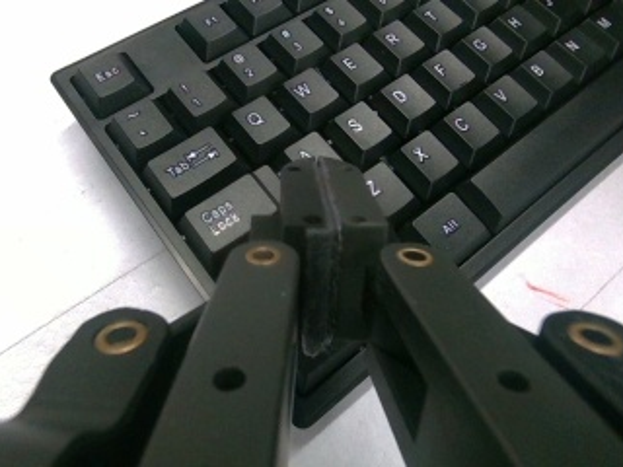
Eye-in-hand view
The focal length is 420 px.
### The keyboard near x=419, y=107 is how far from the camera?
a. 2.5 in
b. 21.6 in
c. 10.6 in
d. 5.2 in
d.

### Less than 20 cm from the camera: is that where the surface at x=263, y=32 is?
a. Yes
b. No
a.

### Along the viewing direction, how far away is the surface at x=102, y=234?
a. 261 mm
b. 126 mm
b.

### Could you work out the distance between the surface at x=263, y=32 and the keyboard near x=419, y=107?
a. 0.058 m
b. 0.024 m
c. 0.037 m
a.

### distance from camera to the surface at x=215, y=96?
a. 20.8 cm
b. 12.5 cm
b.

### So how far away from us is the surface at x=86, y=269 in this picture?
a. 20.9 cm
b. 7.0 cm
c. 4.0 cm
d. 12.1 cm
d.

